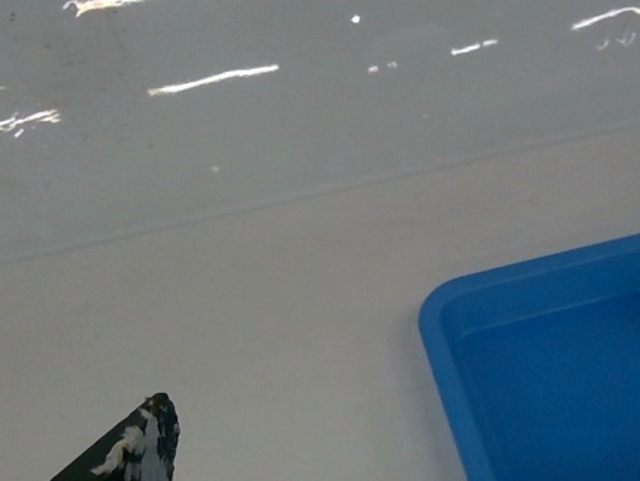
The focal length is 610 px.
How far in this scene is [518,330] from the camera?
0.370 meters

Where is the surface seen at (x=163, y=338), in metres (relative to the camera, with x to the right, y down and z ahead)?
(-0.110, 0.070, 0.434)

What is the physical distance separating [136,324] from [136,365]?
3.8 centimetres

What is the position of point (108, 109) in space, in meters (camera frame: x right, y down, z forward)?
(-0.168, -0.103, 0.504)

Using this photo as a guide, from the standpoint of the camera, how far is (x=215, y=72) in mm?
497

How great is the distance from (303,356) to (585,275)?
0.619 ft

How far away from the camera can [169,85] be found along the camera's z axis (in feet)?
1.637

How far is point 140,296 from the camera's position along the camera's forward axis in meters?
0.472

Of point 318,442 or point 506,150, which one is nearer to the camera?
point 318,442

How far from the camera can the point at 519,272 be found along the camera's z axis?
1.208 ft

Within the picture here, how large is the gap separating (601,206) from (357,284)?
0.644 feet

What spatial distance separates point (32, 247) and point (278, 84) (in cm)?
25.4

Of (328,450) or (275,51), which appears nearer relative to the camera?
(328,450)

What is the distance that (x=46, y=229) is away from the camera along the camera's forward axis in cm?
53.7

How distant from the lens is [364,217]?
48.8 cm

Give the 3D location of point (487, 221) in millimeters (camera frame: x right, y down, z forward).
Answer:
(129, -14, 456)

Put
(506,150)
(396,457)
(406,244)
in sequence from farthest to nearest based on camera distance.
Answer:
(506,150) > (406,244) > (396,457)

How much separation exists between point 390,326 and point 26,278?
0.312 metres

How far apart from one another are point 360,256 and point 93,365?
20.4cm

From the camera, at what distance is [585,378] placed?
0.335 m

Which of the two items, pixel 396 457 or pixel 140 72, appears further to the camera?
pixel 140 72

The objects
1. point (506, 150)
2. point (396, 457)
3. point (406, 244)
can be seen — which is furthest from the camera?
point (506, 150)

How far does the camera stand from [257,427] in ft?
1.186
